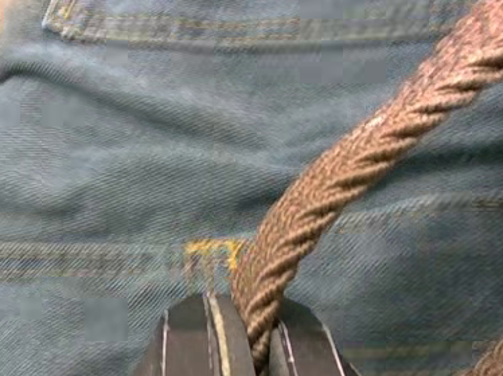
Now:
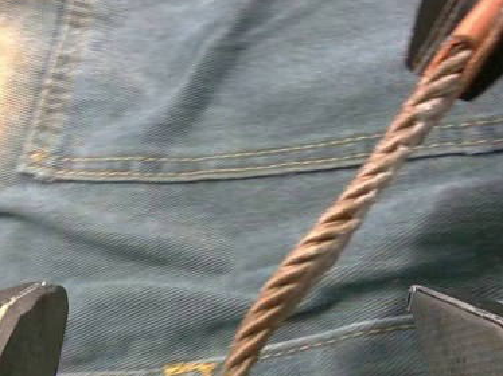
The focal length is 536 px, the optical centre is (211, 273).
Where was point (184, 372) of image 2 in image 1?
[209, 249]
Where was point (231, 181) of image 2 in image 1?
[280, 52]
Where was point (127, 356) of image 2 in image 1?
[146, 229]
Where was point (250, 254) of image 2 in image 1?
[294, 129]
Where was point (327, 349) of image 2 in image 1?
[375, 228]
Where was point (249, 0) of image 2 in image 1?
out of view
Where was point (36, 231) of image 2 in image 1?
[57, 92]
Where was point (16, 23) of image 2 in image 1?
out of view
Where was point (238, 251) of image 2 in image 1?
[281, 126]
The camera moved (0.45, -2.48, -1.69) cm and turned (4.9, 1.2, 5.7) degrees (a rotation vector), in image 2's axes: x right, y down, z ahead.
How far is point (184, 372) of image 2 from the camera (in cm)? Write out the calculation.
Same point in image 1: (209, 249)
Lens distortion: small
Corrected for the turn = (209, 249) rotated by (-4.9, -1.2, -5.7) degrees = (198, 296)
Shift in y = 296 - 372 = -76 px
Pixels from centre = 296 - 273 = 23 px
Depth = (focal length × move down - pixels from centre × move ahead) / shift = (536 × (-2.48) - 23 × (-1.69)) / (-76) = (-1329.28 - (-38.87)) / (-76) = -1290.41 / (-76) = 17.0 cm
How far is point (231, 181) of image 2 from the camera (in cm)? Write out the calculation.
Same point in image 1: (280, 52)
Lens distortion: small
Corrected for the turn = (280, 52) rotated by (-4.9, -1.2, -5.7) degrees = (247, 99)
Shift in y = 99 - 181 = -82 px
Pixels from centre = 99 - 273 = -174 px
Depth = (focal length × move down - pixels from centre × move ahead) / shift = (536 × (-2.48) - (-174) × (-1.69)) / (-82) = (-1329.28 - 294.06) / (-82) = -1623.34 / (-82) = 19.8 cm
